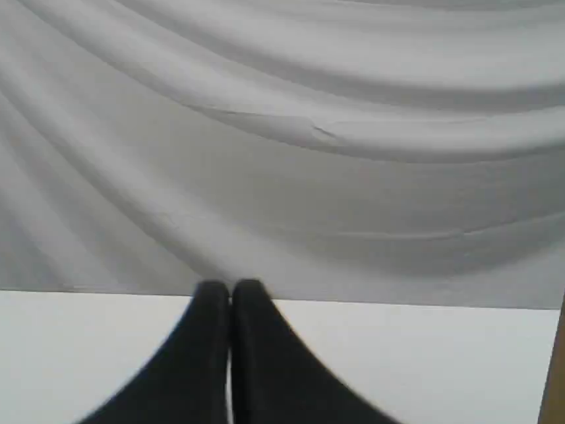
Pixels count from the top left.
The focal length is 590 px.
Which sits in front relative to the camera, the point at (462, 136) or the point at (298, 302)?
Answer:
point at (298, 302)
So how far away from us is the point at (244, 198) in this picture in millimetres? Leave out the unit.
Answer:
1181
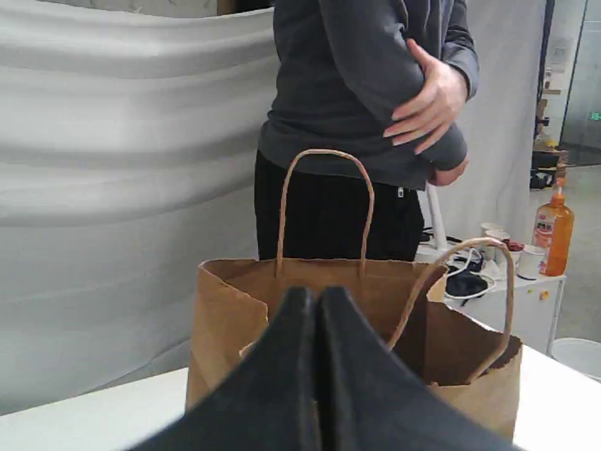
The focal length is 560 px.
Which sits in front relative to the camera, the point at (19, 258) or the point at (422, 308)?
Answer:
point at (422, 308)
So how far away from us is the point at (435, 321) in this picture in millimetres? Leave out the unit.
Answer:
421
